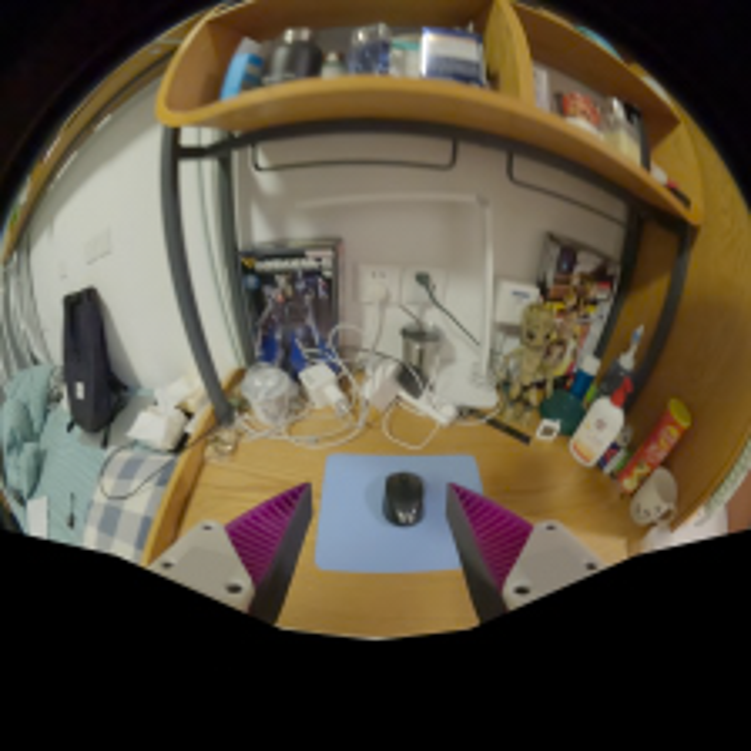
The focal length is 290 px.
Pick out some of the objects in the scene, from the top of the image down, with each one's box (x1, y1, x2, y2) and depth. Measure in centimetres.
1. white desk lamp: [298, 191, 496, 409], 64.2 cm
2. blue robot figure box: [241, 238, 342, 379], 51.6 cm
3. white power adapter: [372, 282, 389, 305], 59.0 cm
4. wooden figurine: [503, 302, 567, 422], 54.1 cm
5. white charging cable: [278, 329, 369, 449], 57.1 cm
6. white power adapter: [298, 362, 349, 416], 56.9 cm
7. white power adapter: [362, 362, 402, 412], 54.5 cm
8. white spray bottle: [570, 376, 634, 466], 41.4 cm
9. white charging cable: [453, 399, 503, 426], 59.3 cm
10. blue mouse pad: [315, 453, 483, 573], 38.4 cm
11. black computer mouse: [382, 473, 422, 526], 39.9 cm

